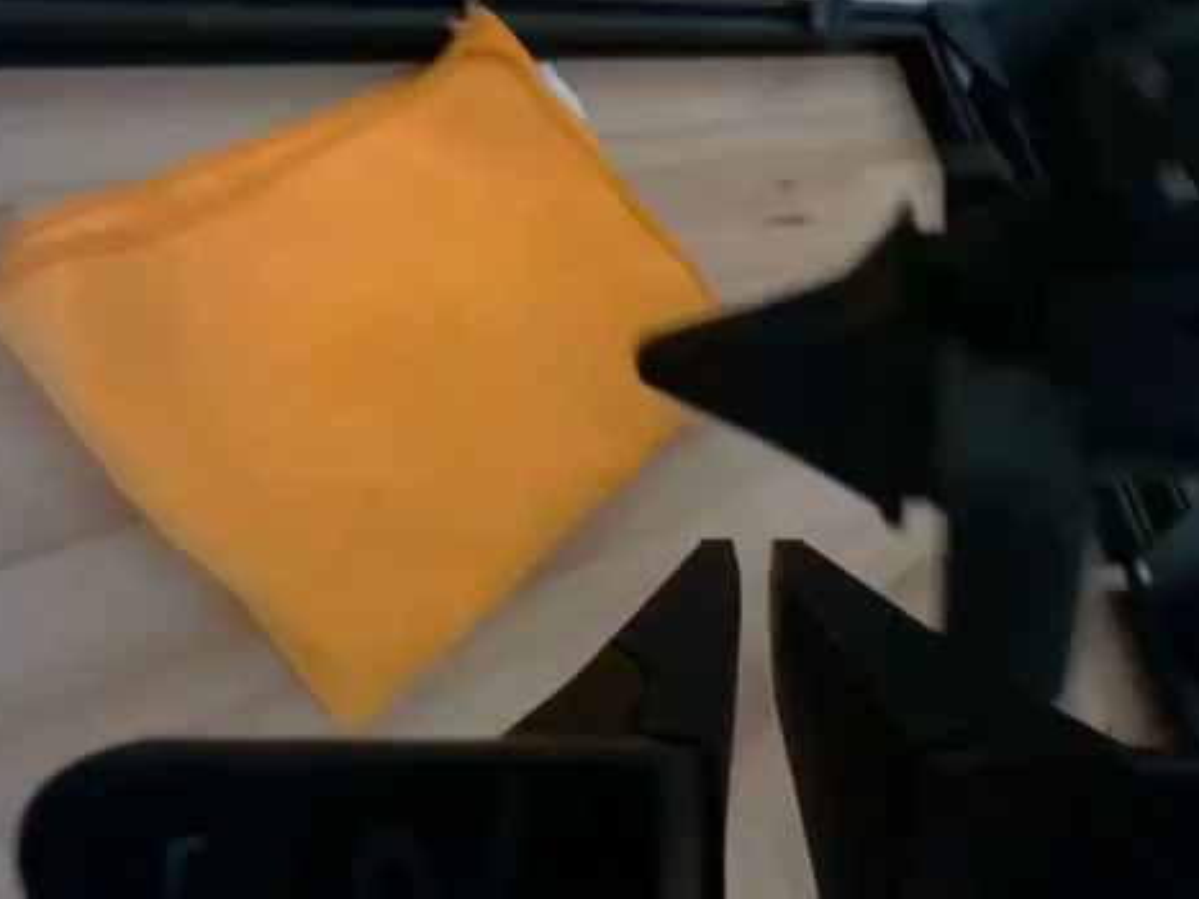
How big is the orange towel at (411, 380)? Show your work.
Physical size ≈ 14.5 cm
Opposite edges: (229, 151), (545, 550)
Apparent size = √((545 − 229)² + (550 − 151)²) = 509 px
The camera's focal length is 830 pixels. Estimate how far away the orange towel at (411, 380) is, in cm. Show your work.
Depth = focal length × physical size / apparent size = 830 × 14.5 / 509 = 23.6 cm
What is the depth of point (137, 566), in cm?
21.4
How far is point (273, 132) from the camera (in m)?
0.243
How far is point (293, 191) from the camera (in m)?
0.237
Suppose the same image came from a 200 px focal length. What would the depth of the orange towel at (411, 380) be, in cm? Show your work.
Depth = focal length × physical size / apparent size = 200 × 14.5 / 509 = 5.7 cm
